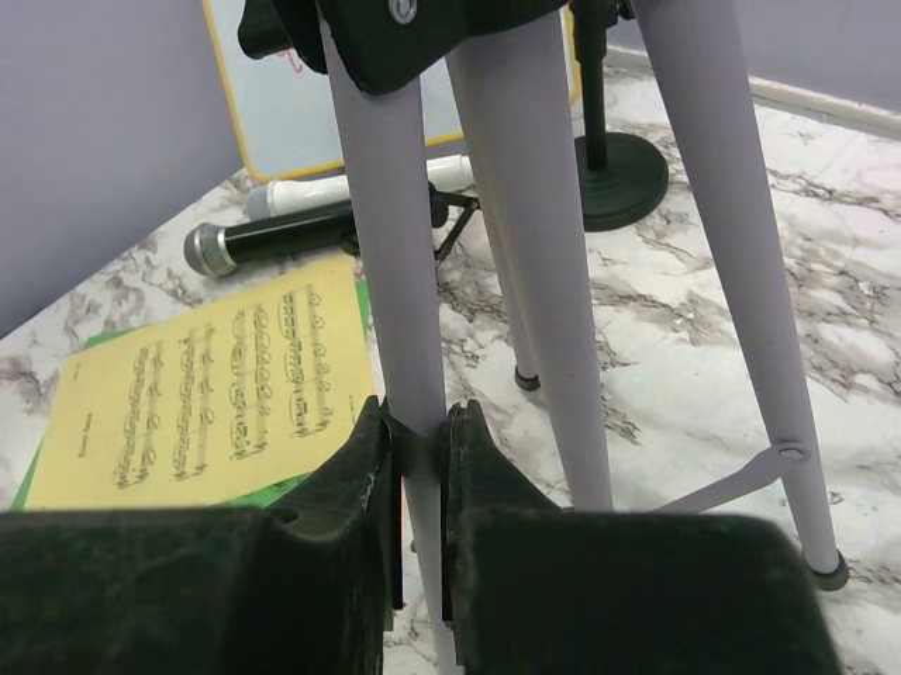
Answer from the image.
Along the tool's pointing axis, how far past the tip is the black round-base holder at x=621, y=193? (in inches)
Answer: 11.5
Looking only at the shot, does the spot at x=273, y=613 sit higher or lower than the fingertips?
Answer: lower
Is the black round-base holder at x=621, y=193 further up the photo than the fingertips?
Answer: yes
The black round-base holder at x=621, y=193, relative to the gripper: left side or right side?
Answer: right
